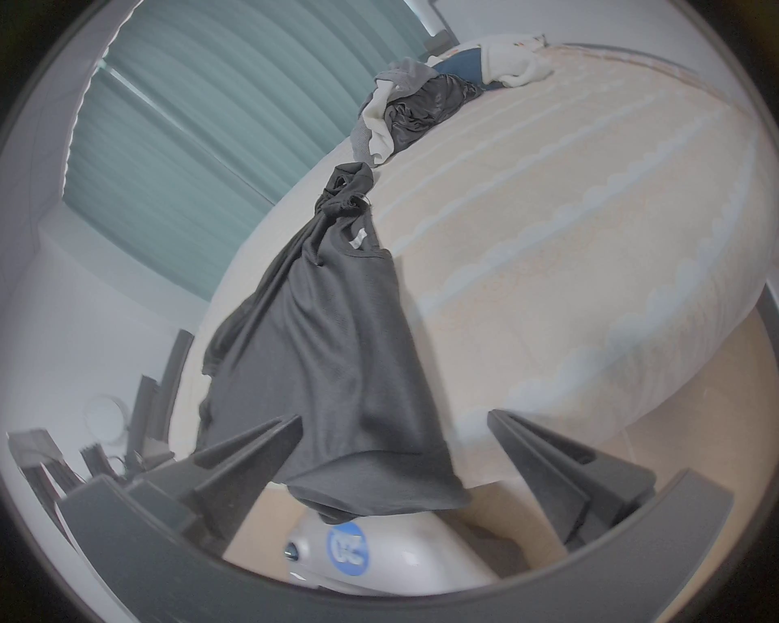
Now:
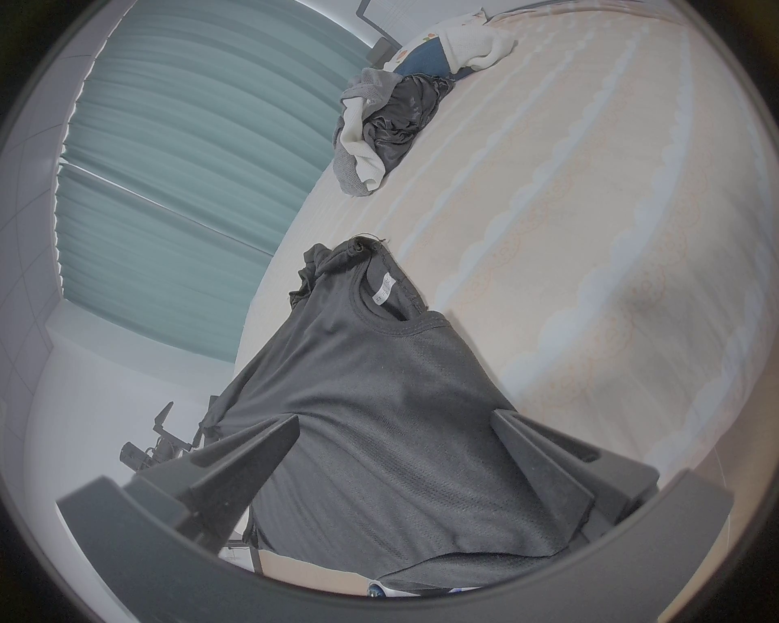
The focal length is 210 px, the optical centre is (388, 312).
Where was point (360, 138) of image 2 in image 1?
[381, 116]
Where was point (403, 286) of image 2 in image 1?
[371, 240]
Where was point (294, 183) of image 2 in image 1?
[314, 140]
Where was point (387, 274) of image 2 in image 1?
[362, 229]
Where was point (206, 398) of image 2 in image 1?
[175, 330]
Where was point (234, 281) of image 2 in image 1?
[231, 220]
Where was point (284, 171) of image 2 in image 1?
[308, 126]
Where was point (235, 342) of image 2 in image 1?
[216, 281]
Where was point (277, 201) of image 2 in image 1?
[294, 153]
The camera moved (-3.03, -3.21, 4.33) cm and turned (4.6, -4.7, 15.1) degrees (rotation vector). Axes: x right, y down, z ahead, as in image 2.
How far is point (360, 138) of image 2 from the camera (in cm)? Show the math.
In image 1: (381, 116)
Lens distortion: too large to triangulate
Estimated depth ≈ 26.7 cm
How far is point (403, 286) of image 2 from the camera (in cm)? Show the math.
In image 1: (371, 240)
Lens distortion: small
Without the rotation = (371, 240) rotated by (-4.6, 4.7, -15.1) degrees = (373, 263)
Disparity in x = 373 − 403 = -30 px
Pixels from centre = 373 − 388 = -15 px
Depth = (focal length × move right − pixels from centre × move ahead) / disparity = (210 × (-3.03) − (-15) × 4.33) / (-30) = (-636.3 − (-64.95)) / (-30) = -571.35 / (-30) = 19.0 cm
